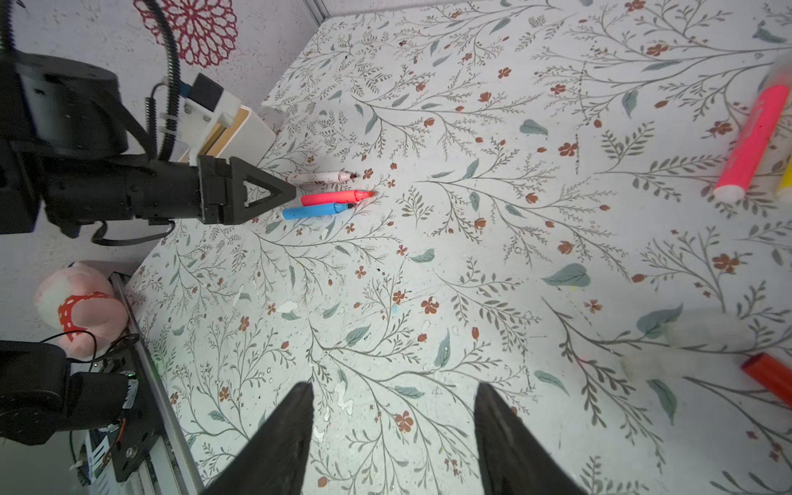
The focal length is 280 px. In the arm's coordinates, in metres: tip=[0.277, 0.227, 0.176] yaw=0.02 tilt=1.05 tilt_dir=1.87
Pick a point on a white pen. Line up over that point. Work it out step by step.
White pen: at (323, 177)
Where the gripper would land: (476, 405)
Gap right in the image ≈ -0.172 m
Gap up in the image ≈ 0.269 m
Image right, in the arm's axes = (cos(yaw), sin(yaw)) = (cos(0.02), sin(0.02)) = (1.000, 0.020)
Image up, in the arm's axes = (-sin(yaw), cos(yaw)) = (-0.020, 1.000)
Move = gap right * image right + gap up * image up = -0.172 * (1.000, 0.020) + 0.269 * (-0.020, 1.000) = (-0.177, 0.266) m
Target = tip + move = (0.277, 0.227) + (-0.177, 0.266) = (0.100, 0.493) m
Length of the move = sqrt((-0.177)^2 + 0.266^2) = 0.320 m
Lined up before moving (within 0.02 m)? 0.320 >= 0.02, so no
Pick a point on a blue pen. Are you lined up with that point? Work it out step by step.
Blue pen: at (331, 208)
Where the gripper would land: (476, 405)
Gap right in the image ≈ -0.154 m
Gap up in the image ≈ 0.215 m
Image right, in the arm's axes = (cos(yaw), sin(yaw)) = (cos(0.02), sin(0.02)) = (1.000, 0.020)
Image up, in the arm's axes = (-sin(yaw), cos(yaw)) = (-0.020, 1.000)
Move = gap right * image right + gap up * image up = -0.154 * (1.000, 0.020) + 0.215 * (-0.020, 1.000) = (-0.158, 0.212) m
Target = tip + move = (0.277, 0.227) + (-0.158, 0.212) = (0.119, 0.439) m
Length of the move = sqrt((-0.158)^2 + 0.212^2) = 0.264 m
Lined up (within 0.02 m)? 0.264 >= 0.02, so no
